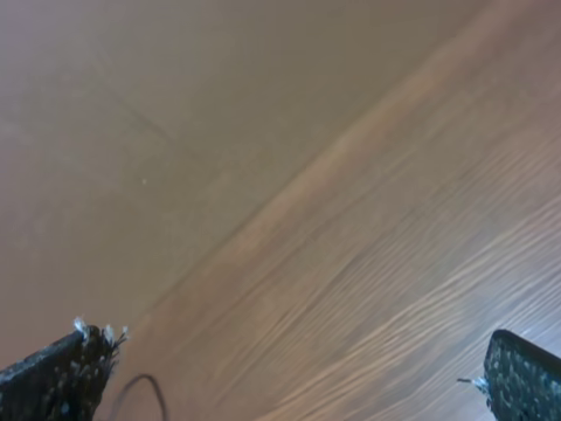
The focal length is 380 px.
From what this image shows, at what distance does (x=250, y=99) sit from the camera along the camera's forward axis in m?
0.663

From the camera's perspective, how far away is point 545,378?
0.233 ft

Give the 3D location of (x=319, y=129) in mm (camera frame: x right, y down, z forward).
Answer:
(78, -158, 734)

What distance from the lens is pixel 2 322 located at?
817mm

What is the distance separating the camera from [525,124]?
502 millimetres

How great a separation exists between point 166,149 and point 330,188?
301 millimetres

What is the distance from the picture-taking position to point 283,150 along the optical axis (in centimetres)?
74.2

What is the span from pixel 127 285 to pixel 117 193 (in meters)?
0.247

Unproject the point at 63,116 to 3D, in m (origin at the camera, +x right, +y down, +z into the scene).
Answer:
(-0.331, -0.144, 0.598)

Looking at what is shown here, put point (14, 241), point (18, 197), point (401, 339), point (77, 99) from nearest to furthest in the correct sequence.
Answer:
point (401, 339), point (77, 99), point (18, 197), point (14, 241)

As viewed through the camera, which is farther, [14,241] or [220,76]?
[14,241]

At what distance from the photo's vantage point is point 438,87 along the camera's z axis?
64.1cm

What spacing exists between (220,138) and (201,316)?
35.7 centimetres

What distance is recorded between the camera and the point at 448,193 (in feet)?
1.751

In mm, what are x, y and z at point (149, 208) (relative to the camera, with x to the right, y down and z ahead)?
(-251, -3, 744)

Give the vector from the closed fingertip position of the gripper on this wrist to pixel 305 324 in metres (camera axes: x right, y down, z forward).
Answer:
(0.035, 0.145, 0.500)

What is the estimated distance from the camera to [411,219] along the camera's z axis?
0.554 m

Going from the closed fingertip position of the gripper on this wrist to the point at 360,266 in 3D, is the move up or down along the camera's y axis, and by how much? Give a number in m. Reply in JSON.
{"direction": "down", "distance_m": 0.051}

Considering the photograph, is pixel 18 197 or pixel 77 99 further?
pixel 18 197

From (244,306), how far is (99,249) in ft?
1.033

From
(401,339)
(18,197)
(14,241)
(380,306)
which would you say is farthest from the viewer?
(14,241)

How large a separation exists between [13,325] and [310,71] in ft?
2.637

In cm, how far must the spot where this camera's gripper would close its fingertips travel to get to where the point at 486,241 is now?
45.0

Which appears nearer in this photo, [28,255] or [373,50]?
[373,50]

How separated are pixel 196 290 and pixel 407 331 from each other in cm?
49.1

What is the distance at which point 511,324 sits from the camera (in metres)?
0.405

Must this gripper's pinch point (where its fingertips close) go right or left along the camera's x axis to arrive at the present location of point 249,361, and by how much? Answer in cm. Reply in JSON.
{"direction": "left", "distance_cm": 5.6}
